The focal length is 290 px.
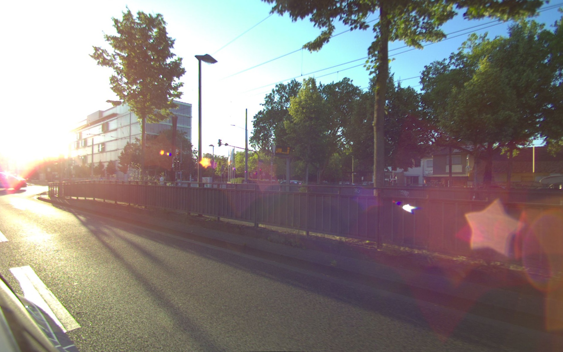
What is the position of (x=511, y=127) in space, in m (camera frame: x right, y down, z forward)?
(10.15, -2.00, 12.68)

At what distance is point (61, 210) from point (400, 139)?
86.1 ft

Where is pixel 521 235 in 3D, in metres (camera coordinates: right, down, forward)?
(2.91, 0.70, 3.49)

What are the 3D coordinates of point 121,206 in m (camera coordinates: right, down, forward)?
(-6.13, 1.19, 11.55)

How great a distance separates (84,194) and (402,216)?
627 inches

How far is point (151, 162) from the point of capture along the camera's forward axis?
70701mm

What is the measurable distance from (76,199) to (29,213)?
384 centimetres

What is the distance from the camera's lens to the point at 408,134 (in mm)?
27570

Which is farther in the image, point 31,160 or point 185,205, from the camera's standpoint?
point 31,160

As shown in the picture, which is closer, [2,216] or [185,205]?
[185,205]

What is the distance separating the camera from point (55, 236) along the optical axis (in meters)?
7.46

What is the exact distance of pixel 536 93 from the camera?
65.4 ft

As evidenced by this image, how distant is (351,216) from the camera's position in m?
5.00

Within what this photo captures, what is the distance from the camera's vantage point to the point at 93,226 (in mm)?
8853

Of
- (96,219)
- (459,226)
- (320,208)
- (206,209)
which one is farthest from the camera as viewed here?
(96,219)

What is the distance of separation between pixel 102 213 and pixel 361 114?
24605 millimetres

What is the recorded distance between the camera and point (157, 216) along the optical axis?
30.7ft

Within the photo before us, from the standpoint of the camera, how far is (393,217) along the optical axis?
4.47m

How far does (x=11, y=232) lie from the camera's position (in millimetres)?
8137

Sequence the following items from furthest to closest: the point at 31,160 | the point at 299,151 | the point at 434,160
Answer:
the point at 31,160 > the point at 434,160 > the point at 299,151

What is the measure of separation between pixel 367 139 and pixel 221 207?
2305 centimetres

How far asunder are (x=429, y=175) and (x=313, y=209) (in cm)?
4905

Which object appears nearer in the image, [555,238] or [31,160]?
[555,238]
